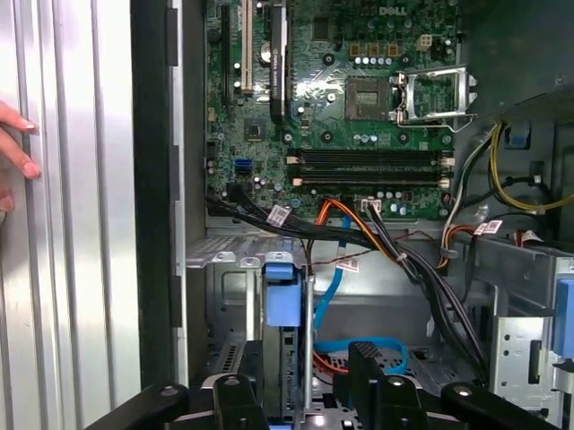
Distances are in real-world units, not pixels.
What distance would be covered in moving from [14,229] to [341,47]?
39.7 centimetres

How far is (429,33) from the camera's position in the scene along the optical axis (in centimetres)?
34.5

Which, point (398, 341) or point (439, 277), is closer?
point (439, 277)

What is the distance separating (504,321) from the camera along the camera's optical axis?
0.713ft

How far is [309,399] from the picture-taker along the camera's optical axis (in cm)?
23.9

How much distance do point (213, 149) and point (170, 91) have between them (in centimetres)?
14.7

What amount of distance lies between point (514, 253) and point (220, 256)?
0.669 feet

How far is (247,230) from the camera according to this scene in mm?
368

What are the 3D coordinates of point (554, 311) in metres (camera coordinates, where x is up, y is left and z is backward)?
(-0.057, -0.167, -0.218)

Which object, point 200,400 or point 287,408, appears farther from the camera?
point 287,408

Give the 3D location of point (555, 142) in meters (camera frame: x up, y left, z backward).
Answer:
(0.080, -0.278, -0.361)

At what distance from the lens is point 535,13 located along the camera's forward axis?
24.7 centimetres

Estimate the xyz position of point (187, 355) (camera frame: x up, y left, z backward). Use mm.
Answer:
(-83, 60, -218)

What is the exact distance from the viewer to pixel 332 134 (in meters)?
0.35

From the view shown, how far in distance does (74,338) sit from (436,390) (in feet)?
1.24

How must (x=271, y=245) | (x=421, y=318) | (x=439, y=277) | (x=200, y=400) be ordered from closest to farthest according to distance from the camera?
(x=200, y=400) < (x=271, y=245) < (x=439, y=277) < (x=421, y=318)

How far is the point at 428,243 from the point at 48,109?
426 millimetres

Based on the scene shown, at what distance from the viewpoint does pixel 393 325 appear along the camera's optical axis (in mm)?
389

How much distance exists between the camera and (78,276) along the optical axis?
389mm

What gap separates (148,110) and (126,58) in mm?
223

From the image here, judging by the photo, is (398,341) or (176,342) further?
(398,341)

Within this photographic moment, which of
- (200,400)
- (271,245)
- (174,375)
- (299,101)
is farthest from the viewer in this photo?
(299,101)

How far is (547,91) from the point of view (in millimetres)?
235
